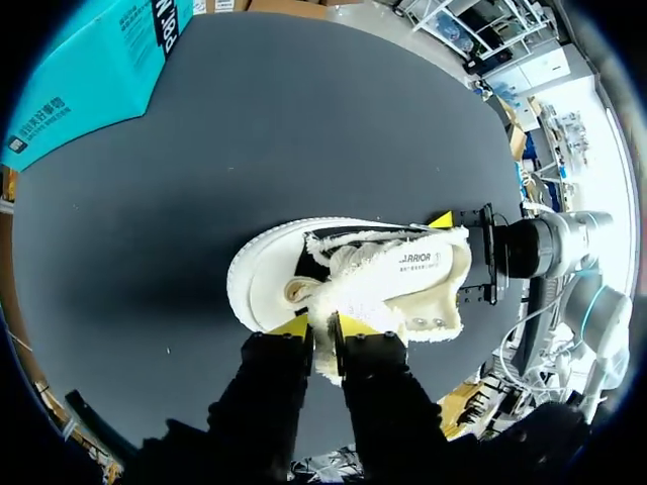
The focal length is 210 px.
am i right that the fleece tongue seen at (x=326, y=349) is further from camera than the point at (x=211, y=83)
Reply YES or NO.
NO
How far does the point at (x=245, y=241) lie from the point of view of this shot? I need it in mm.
Relative to the camera, the point at (x=245, y=241) sits at a depth of 179 mm.
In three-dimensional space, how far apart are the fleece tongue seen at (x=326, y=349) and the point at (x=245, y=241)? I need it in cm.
The fleece tongue seen at (x=326, y=349) and the point at (x=245, y=241) sit about 11.6 cm from each other.
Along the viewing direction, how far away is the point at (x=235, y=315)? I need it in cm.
Relative to the camera, the point at (x=235, y=315) sits at a depth of 17.2 cm.
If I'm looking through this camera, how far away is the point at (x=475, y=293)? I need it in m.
The point at (x=475, y=293) lies at roughly 0.217 m from the camera.
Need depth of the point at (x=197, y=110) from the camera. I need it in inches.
The range from the camera to the point at (x=197, y=110) is 6.4 in.
